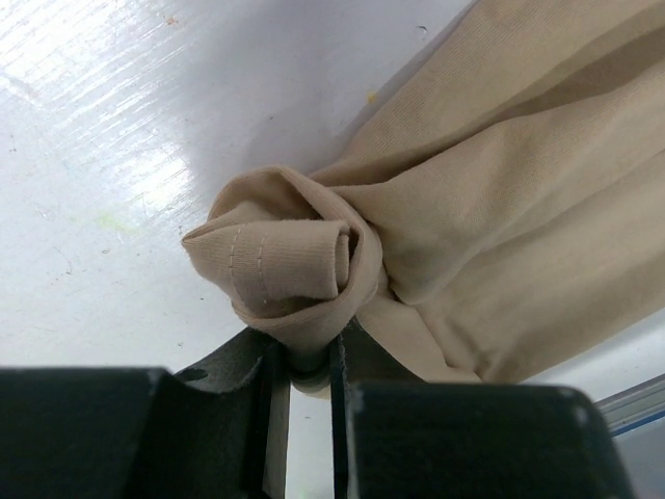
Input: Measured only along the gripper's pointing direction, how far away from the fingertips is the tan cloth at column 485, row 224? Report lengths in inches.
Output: 0.7 inches
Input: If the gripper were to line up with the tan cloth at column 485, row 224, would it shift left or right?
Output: right
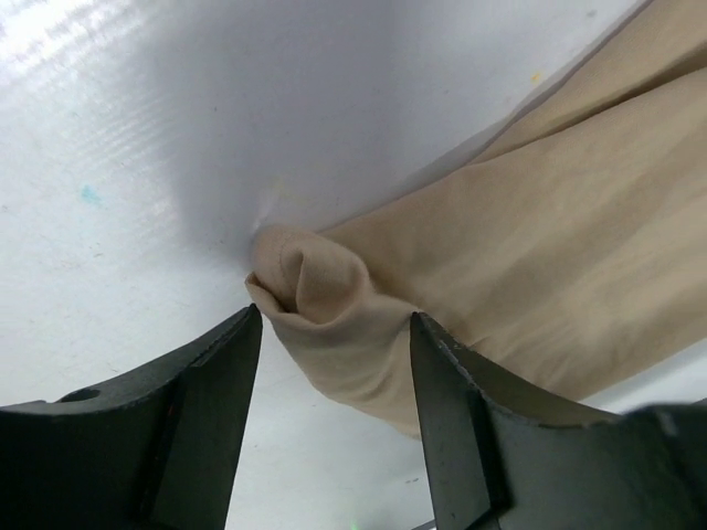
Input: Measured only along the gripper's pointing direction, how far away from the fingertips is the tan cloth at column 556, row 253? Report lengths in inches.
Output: 1.5 inches
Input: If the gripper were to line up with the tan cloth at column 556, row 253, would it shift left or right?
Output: right
